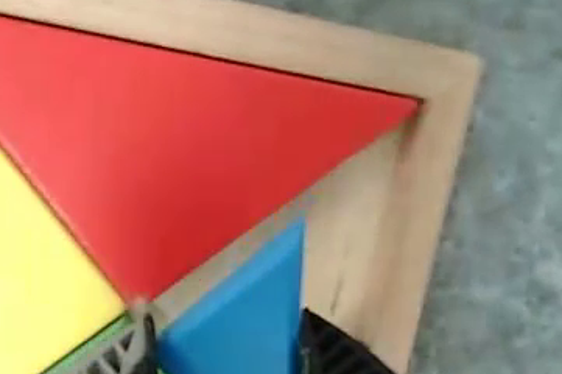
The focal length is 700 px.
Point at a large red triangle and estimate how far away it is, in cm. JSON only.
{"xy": [161, 151], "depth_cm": 13.2}
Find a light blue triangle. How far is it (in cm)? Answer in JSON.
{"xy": [229, 348], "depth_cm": 12.5}
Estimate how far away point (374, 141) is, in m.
0.147
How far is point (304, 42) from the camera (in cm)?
13.4
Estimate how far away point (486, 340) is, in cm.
16.5
